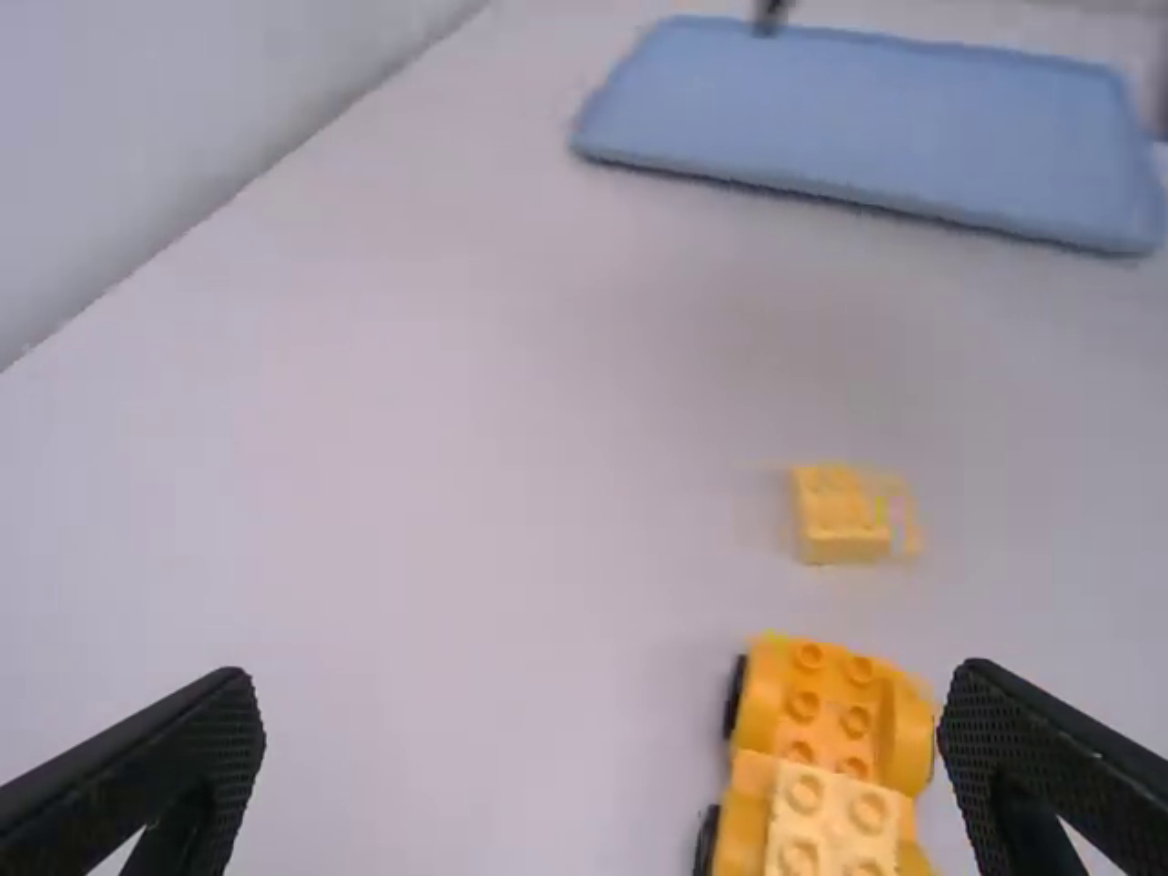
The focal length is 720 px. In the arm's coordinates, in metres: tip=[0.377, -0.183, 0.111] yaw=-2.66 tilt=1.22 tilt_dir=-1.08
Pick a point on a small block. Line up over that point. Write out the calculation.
Small block: at (844, 517)
Where the gripper would land: below the image
Offset right in the image ≈ 0.090 m
Offset up in the image ≈ 0.125 m
Image right, in the arm's axes = (cos(yaw), sin(yaw)) = (cos(-2.66), sin(-2.66)) = (-0.886, -0.463)
Image up, in the arm's axes = (-sin(yaw), cos(yaw)) = (0.463, -0.886)
Move = offset right × image right + offset up × image up = 0.090 × (-0.886, -0.463) + 0.125 × (0.463, -0.886) = (-0.022, -0.152) m
Target = tip + move = (0.377, -0.183) + (-0.022, -0.152) = (0.355, -0.335) m
Length of the move = √((-0.022)² + (-0.152)²) = 0.154 m
Lined up to begin with (within 0.02 m)? 0.154 ≥ 0.02, so no
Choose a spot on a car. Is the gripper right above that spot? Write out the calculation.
Car: at (803, 701)
Where the gripper would land: below the image
Offset right in the image ≈ 0.060 m
Offset up in the image ≈ 0.053 m
Image right, in the arm's axes = (cos(yaw), sin(yaw)) = (cos(-2.66), sin(-2.66)) = (-0.886, -0.463)
Image up, in the arm's axes = (-sin(yaw), cos(yaw)) = (0.463, -0.886)
Move = offset right × image right + offset up × image up = 0.060 × (-0.886, -0.463) + 0.053 × (0.463, -0.886) = (-0.029, -0.075) m
Target = tip + move = (0.377, -0.183) + (-0.029, -0.075) = (0.348, -0.258) m
Length of the move = √((-0.029)² + (-0.075)²) = 0.080 m
Lined up (within 0.02 m)? 0.080 ≥ 0.02, so no
